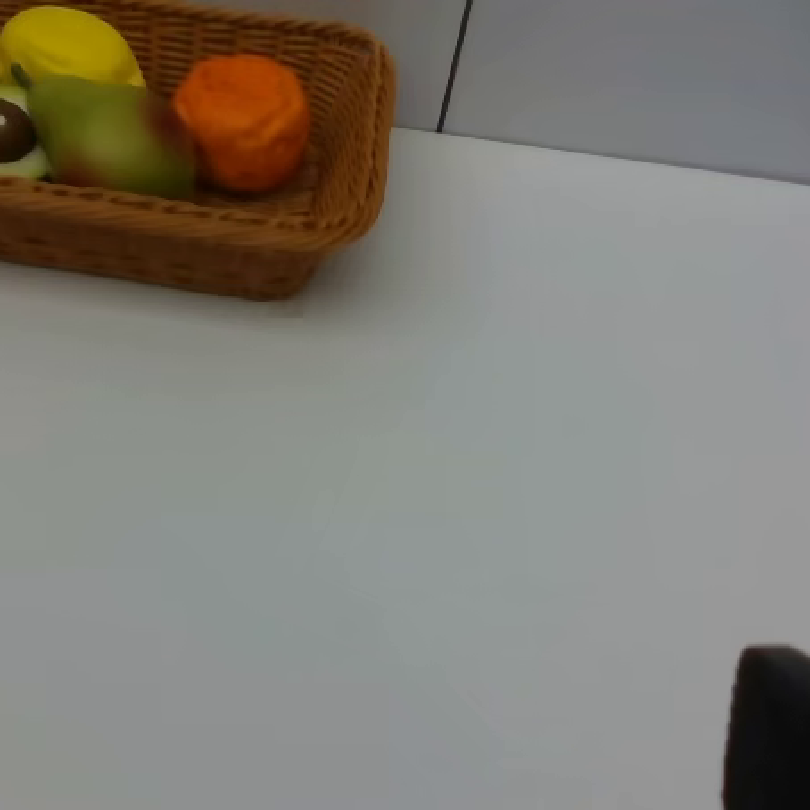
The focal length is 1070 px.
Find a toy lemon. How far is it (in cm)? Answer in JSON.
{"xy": [54, 41], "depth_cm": 55.9}
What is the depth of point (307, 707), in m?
0.402
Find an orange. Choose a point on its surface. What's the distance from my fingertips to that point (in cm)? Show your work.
Where the fingertips would meet: pixel (314, 709), depth ≈ 12.0 cm
Orange: pixel (245, 109), depth ≈ 54.8 cm
Forward = object depth - fingertip depth = 54.8 - 12.0 = 42.8 cm
Right of the fingertips ≈ -1.8 cm
Down from the fingertips ≈ -19.5 cm
Total distance = √(forward² + right² + down²) = √(42.8² + (-1.8)² + (-19.5)²) = 47.1 cm
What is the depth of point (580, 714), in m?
0.410
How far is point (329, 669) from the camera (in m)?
0.413
